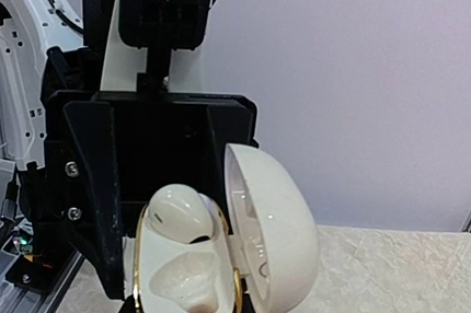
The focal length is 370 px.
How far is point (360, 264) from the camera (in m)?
0.514
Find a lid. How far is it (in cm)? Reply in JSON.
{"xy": [276, 245], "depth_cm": 6.6}
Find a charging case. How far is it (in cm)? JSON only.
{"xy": [188, 289], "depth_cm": 7.1}
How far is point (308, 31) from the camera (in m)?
0.555
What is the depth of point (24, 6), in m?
0.345
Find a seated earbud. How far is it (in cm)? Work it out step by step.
Pixel: (179, 216)
Edges: (149, 221), (206, 207)
Size in pixels = √((206 - 149)² + (221 - 207)²) = 59 px
Actual size ≈ 1.4 cm
Distance from the camera = focal length × actual size / size in pixels = 370 × 1.4 / 59 = 8.8 cm
